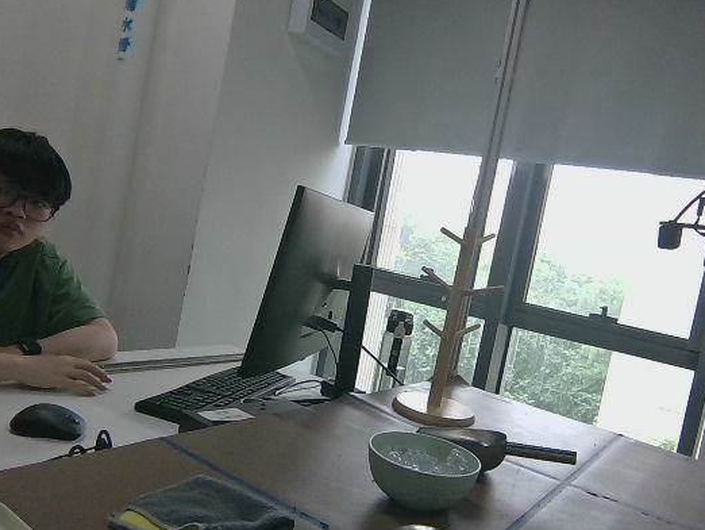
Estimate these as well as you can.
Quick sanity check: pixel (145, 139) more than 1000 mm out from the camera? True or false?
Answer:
true
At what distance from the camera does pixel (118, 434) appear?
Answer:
In this image, the depth of pixel (118, 434) is roughly 1042 mm.
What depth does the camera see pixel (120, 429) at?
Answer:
The z-distance from the camera to pixel (120, 429) is 1065 mm.
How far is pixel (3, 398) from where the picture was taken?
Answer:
Looking through the camera, pixel (3, 398) is about 1113 mm away.
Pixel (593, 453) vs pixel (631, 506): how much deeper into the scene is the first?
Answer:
The extra depth of pixel (593, 453) over pixel (631, 506) is 220 mm.
